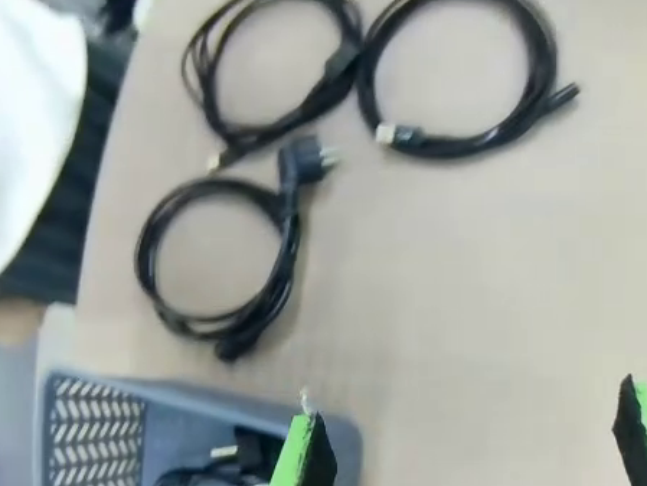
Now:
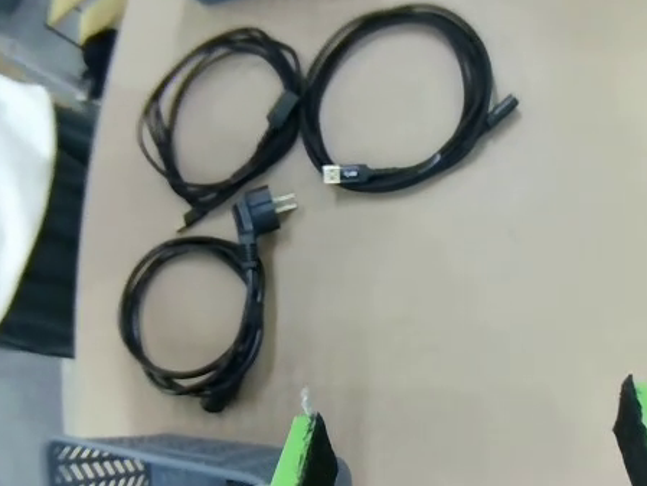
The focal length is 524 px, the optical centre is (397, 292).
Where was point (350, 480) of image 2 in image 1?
[361, 444]
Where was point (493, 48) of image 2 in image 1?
[560, 35]
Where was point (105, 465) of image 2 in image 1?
[103, 405]
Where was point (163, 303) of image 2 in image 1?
[184, 242]
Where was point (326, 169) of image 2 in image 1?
[380, 128]
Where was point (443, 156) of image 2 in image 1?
[500, 132]
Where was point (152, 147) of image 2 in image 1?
[194, 79]
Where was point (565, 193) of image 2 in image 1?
[614, 187]
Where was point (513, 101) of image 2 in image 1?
[574, 90]
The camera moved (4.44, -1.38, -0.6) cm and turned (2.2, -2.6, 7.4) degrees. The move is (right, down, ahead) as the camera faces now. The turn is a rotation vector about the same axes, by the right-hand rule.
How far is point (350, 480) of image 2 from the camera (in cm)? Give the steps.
Same point in image 1: (361, 444)
Lens distortion: too large to triangulate
Depth by eye ≈ 38.1 cm
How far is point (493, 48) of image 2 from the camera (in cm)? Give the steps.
Same point in image 1: (560, 35)
Lens distortion: too large to triangulate
Depth by eye ≈ 39.1 cm
